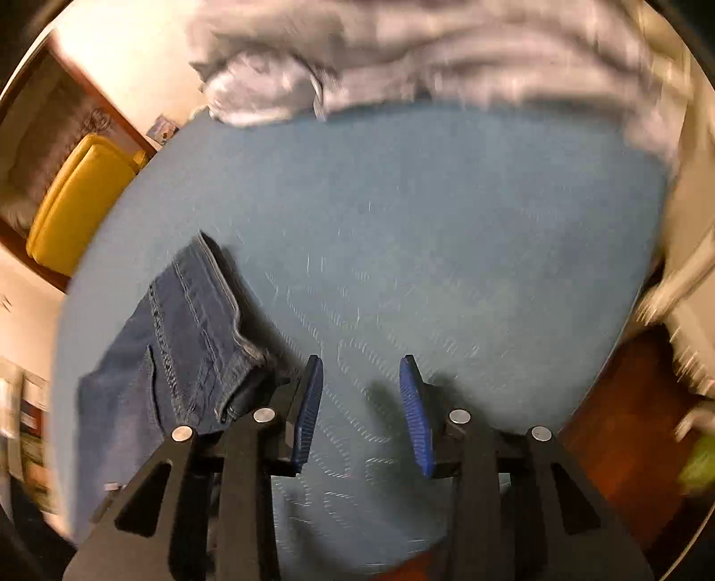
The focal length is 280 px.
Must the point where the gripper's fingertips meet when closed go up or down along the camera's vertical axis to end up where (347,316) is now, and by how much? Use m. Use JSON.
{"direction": "up", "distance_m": 0.023}

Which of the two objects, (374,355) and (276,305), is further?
(276,305)

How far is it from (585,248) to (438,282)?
11.0 cm

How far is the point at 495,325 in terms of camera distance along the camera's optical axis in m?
0.146

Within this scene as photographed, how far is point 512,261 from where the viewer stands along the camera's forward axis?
0.518ft

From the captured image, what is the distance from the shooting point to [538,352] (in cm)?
13.0

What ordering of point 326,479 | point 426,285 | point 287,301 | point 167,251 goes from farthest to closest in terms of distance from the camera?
point 167,251 > point 287,301 > point 426,285 > point 326,479

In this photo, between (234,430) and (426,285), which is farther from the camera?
(426,285)

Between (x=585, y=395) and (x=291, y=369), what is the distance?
0.601 feet

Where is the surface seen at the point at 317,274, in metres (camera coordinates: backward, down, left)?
(-0.208, -0.017, 0.033)

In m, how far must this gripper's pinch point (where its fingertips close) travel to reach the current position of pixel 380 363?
0.034

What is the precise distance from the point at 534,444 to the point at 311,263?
7.55 inches

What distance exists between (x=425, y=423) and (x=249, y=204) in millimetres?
303

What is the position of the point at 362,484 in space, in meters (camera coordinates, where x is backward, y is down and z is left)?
(-0.131, 0.106, -0.001)

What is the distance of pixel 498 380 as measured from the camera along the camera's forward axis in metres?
0.132

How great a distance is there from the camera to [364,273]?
0.634 ft

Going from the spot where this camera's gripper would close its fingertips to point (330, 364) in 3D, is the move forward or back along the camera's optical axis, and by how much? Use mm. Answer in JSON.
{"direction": "forward", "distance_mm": 42}

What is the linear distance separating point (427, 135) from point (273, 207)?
0.177m

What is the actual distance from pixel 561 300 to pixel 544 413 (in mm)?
68

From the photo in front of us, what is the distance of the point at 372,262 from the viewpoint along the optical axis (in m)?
0.195

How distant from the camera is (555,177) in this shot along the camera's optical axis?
17.1 cm

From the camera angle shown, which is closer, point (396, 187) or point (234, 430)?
point (234, 430)

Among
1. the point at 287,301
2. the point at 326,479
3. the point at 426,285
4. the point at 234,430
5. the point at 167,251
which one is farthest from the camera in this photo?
the point at 167,251

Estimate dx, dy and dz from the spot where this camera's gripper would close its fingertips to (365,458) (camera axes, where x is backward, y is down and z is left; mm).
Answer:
(-8, 55, -1)

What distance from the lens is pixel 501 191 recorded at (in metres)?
0.183

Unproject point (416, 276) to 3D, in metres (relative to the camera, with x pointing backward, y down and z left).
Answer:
(-0.178, -0.013, -0.036)

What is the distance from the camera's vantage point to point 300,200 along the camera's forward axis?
0.260m
